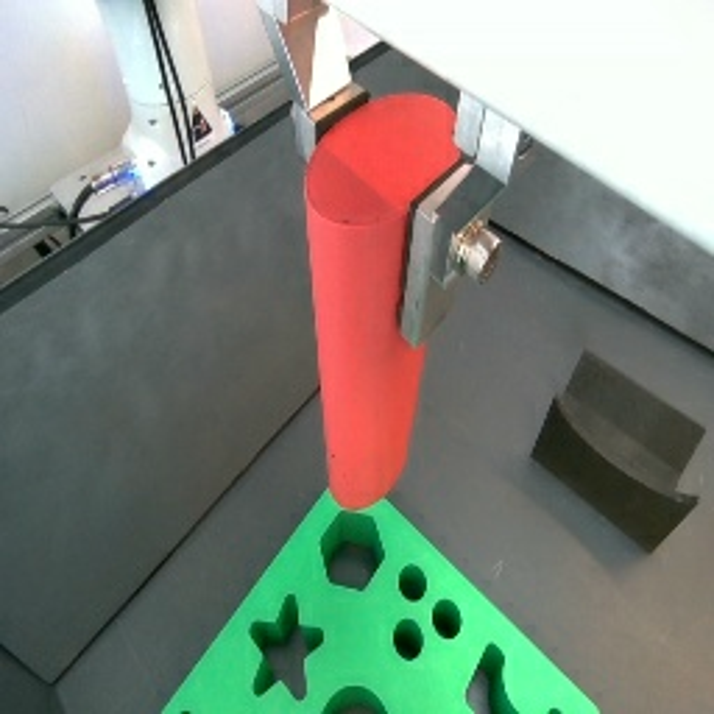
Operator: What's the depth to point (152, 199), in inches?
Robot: 15.9 in, roughly.
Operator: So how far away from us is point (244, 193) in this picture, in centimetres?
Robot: I'd say 45.3 cm.
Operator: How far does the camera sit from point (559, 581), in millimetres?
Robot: The depth is 385 mm.
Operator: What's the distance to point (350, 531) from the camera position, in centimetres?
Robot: 39.2 cm or so.
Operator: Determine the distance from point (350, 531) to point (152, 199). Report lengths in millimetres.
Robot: It comes to 294 mm.
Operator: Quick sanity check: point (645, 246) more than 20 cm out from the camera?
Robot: Yes.
